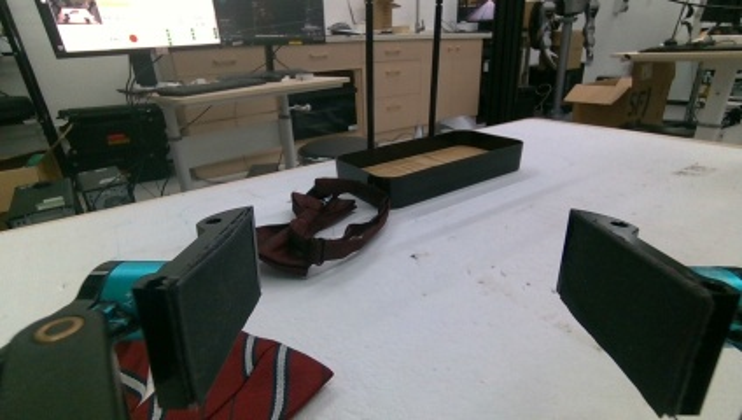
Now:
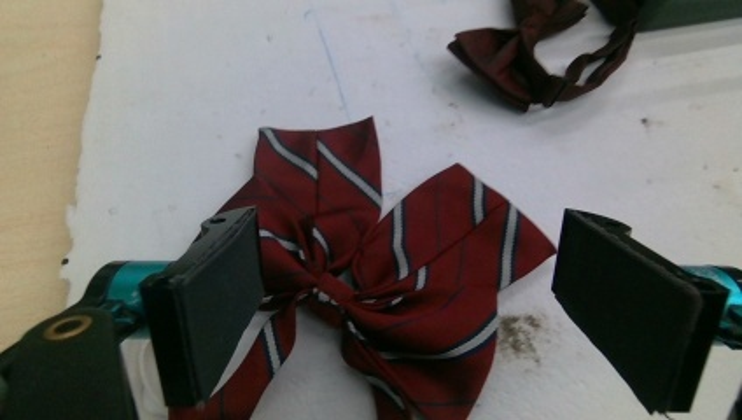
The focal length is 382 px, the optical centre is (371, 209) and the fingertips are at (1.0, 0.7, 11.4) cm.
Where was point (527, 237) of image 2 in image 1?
[299, 368]
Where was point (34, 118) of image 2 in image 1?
out of view
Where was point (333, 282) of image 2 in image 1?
out of view
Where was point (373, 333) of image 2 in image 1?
out of view
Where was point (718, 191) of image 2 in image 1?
[483, 285]
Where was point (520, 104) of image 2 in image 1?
[299, 269]
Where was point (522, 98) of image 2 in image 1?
[297, 264]
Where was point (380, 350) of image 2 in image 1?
out of view
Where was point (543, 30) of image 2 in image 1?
[316, 219]
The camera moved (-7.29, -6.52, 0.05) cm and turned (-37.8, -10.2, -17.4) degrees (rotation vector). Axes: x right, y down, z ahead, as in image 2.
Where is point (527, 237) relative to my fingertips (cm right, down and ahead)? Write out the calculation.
Same point in image 1: (299, 368)
Lens distortion: small
Corrected for the turn = (299, 368) rotated by (37.8, 10.2, 17.4) degrees = (367, 91)
Disparity in x = 367 - 527 = -160 px
Pixels from centre = 367 - 371 = -4 px
Depth = (focal length * move right - pixels from centre * move ahead) / disparity = (382 * (-7.29) - (-4) * 0.05) / (-160) = (-2784.78 - (-0.2)) / (-160) = -2784.58 / (-160) = 17.4 cm
Right of the camera = (x - centre x) * depth / focal length = (527 - 371) * 17.4 / 382 = 7.1 cm
Down from the camera = (y - centre y) * depth / focal length = (237 - 209) * 17.4 / 382 = 1.3 cm
From the fingertips = (right, down, depth) - fingertips = (7.1, 1.3, 17.4) - (1.0, 0.7, 11.4) = (6.1, 0.6, 6.0) cm
Between the fingers? no
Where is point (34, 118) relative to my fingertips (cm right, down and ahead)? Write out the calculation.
Same point in image 1: out of view, so can't triangulate
Estimated depth ~ 20.8 cm
Right of the camera ~ -18.6 cm
Down from the camera ~ -5.1 cm
From the fingertips = (right, down, depth) - fingertips = (-18.6, -5.1, 20.8) - (1.0, 0.7, 11.4) = (-19.6, -5.8, 9.4) cm
Between the fingers? no
